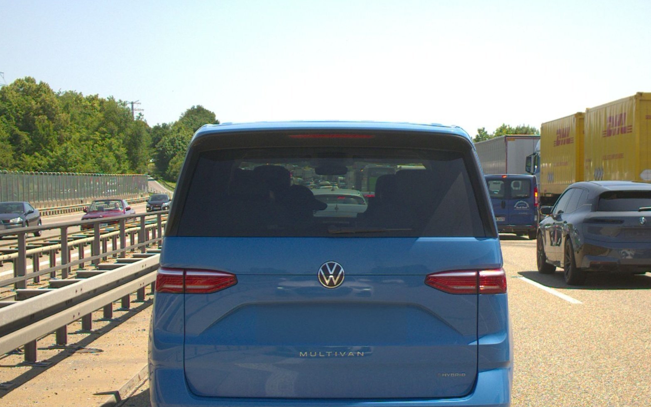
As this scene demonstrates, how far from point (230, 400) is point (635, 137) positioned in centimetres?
3351

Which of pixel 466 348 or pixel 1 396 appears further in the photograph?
pixel 1 396

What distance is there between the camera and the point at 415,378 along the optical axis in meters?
6.86

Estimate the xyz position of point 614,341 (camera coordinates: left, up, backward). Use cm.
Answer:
(-299, -142, -1465)

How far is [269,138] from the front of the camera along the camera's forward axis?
272 inches

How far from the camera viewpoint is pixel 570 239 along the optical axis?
947 inches

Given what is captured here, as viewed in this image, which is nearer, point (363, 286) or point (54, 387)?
point (363, 286)

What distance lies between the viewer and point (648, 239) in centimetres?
2175

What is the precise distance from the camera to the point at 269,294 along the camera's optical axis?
6859 mm

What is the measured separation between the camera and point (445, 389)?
685 cm

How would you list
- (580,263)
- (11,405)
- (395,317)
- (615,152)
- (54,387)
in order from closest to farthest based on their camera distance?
1. (395,317)
2. (11,405)
3. (54,387)
4. (580,263)
5. (615,152)

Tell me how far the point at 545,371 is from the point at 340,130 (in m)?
5.52

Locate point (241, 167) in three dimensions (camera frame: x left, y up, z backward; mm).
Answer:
(414, 178, -7005)

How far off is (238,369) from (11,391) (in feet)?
12.3

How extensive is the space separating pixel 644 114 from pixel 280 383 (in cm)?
3237

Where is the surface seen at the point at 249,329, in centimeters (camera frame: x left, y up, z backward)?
(37, -61, -694)

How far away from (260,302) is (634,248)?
52.4ft

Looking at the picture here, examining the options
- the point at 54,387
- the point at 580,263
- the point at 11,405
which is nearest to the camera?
the point at 11,405

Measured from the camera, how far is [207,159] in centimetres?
701

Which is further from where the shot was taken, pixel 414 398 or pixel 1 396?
pixel 1 396

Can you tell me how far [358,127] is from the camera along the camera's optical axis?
753 cm

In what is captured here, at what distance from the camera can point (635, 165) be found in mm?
38966

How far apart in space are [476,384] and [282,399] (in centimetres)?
94
